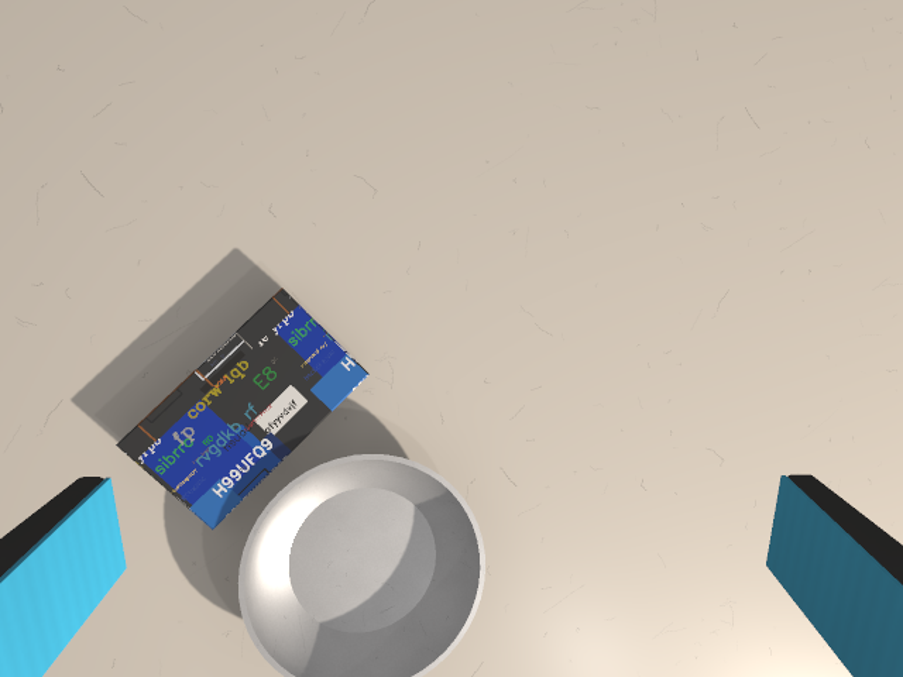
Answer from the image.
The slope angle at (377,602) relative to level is 0°.
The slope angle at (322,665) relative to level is 46°.
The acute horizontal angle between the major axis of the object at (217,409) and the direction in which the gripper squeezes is 44°.
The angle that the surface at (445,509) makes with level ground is 42°.
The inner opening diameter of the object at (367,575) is 10.6 cm.
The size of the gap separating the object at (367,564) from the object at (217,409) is 1.0 cm.
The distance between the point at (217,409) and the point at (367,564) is 10.3 cm.
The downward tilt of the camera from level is 78°.
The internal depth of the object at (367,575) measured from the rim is 1.9 cm.
